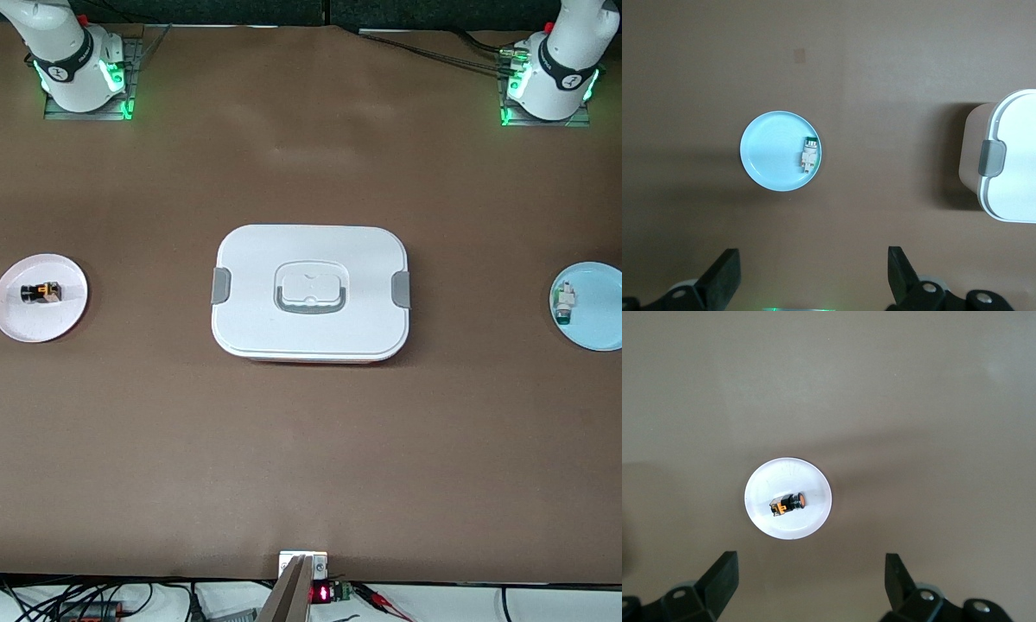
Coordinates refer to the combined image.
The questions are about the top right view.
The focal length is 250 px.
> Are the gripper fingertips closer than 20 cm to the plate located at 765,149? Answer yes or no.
No
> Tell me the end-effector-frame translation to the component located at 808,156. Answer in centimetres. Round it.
Left by 4 cm; up by 3 cm; forward by 39 cm
